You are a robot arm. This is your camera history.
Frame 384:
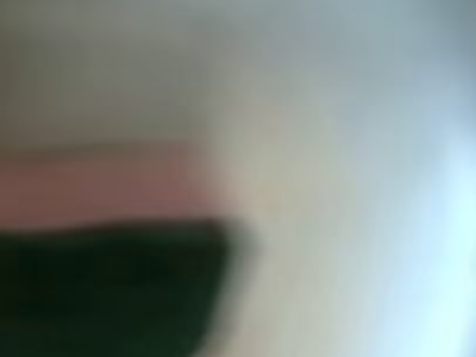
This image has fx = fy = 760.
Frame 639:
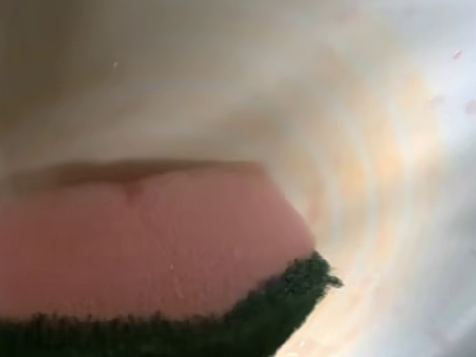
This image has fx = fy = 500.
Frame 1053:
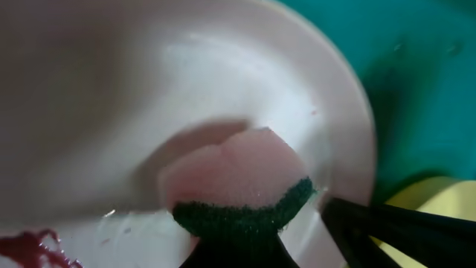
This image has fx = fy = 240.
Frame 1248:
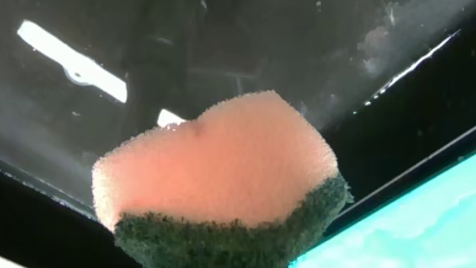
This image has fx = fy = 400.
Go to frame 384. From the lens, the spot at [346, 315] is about 14.6 cm away.
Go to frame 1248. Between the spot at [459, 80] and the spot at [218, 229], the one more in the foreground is the spot at [218, 229].
